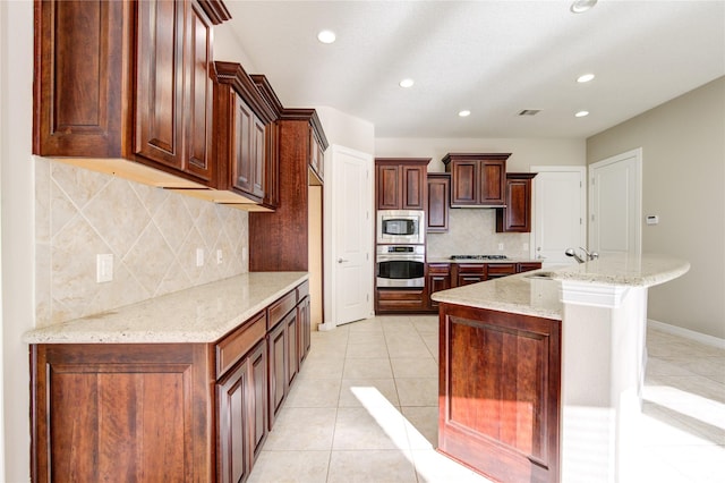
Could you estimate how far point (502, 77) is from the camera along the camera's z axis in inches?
131

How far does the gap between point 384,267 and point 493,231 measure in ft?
7.03

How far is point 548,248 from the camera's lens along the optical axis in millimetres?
5352

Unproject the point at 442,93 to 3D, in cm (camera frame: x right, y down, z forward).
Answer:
(97, -179, 370)

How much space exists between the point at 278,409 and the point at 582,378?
67.0 inches

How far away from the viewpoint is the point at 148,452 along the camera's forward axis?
1066 millimetres

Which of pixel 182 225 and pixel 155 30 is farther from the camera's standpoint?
pixel 182 225

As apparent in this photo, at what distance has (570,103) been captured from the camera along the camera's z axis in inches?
157

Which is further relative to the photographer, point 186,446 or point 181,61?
point 181,61

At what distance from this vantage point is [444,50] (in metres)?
2.83

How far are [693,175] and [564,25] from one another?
8.88ft

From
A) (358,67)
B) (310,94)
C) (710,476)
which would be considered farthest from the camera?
(310,94)

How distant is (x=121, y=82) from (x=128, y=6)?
0.86ft

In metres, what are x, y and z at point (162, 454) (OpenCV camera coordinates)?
(-0.70, 0.74, 1.07)

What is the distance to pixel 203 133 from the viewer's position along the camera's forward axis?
5.01 feet

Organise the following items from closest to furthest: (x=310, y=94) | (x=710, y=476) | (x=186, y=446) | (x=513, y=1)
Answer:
(x=186, y=446), (x=710, y=476), (x=513, y=1), (x=310, y=94)

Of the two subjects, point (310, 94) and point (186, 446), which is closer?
point (186, 446)

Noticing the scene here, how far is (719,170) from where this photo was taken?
334 centimetres

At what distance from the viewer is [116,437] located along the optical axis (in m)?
1.06

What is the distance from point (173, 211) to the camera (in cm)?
181

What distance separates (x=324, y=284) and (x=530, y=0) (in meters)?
3.36

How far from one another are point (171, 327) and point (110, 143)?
0.66 m

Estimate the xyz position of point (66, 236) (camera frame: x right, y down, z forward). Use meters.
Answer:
(-1.13, -0.02, 1.16)
